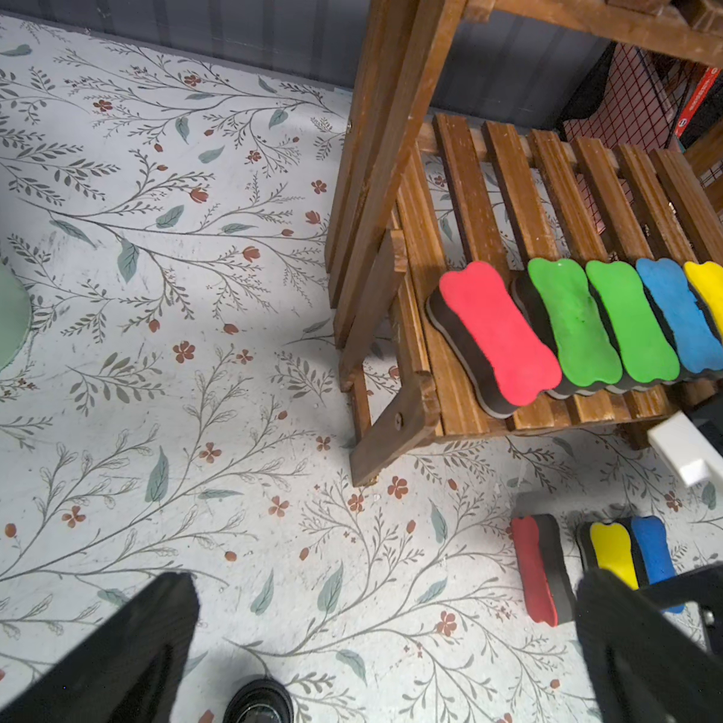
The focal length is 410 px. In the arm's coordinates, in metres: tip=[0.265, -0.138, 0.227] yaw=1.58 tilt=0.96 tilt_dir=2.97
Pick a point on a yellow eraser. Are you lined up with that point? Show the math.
Yellow eraser: at (613, 555)
Where the gripper would land, going straight down: (300, 584)
Error right in the picture ≈ 0.247 m
Error up in the picture ≈ 0.019 m
Picture right, in the arm's axes = (cos(yaw), sin(yaw)) = (cos(1.58), sin(1.58)) = (-0.009, 1.000)
Picture up, in the arm's axes = (-sin(yaw), cos(yaw)) = (-1.000, -0.009)
Move = error right × picture right + error up × picture up = 0.247 × (-0.009, 1.000) + 0.019 × (-1.000, -0.009) = (-0.021, 0.247) m
Goal = tip + move = (0.265, -0.138) + (-0.021, 0.247) = (0.244, 0.109) m
Length of the move = √((-0.021)² + 0.247²) = 0.248 m
Lined up (within 0.02 m)? 0.248 ≥ 0.02, so no
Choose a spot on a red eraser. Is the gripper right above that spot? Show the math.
Red eraser: at (540, 576)
Where the gripper would land, going straight down: (300, 584)
Error right in the picture ≈ 0.170 m
Error up in the picture ≈ 0.004 m
Picture right, in the arm's axes = (cos(yaw), sin(yaw)) = (cos(1.58), sin(1.58)) = (-0.009, 1.000)
Picture up, in the arm's axes = (-sin(yaw), cos(yaw)) = (-1.000, -0.009)
Move = error right × picture right + error up × picture up = 0.170 × (-0.009, 1.000) + 0.004 × (-1.000, -0.009) = (-0.006, 0.170) m
Goal = tip + move = (0.265, -0.138) + (-0.006, 0.170) = (0.259, 0.032) m
Length of the move = √((-0.006)² + 0.170²) = 0.170 m
Lined up (within 0.02 m)? 0.170 ≥ 0.02, so no
